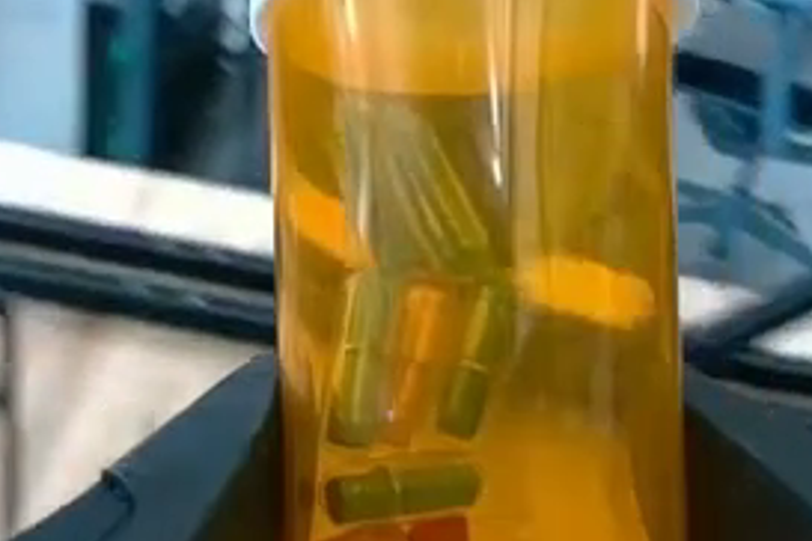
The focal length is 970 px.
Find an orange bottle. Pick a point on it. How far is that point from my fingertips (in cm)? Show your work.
Where the fingertips would meet: at (488, 407), depth ≈ 11.0 cm
Orange bottle: at (477, 263), depth ≈ 8.6 cm
Forward = object depth − fingertip depth = 8.6 − 11.0 = -2.4 cm
Right of the fingertips ≈ -0.3 cm
Down from the fingertips ≈ -1.7 cm
Straight-line distance = √(forward² + right² + down²) = √((-2.4)² + (-0.3)² + (-1.7)²) = 3.0 cm
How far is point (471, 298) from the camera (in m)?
0.086
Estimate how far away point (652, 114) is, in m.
0.095
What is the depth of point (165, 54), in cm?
170.2
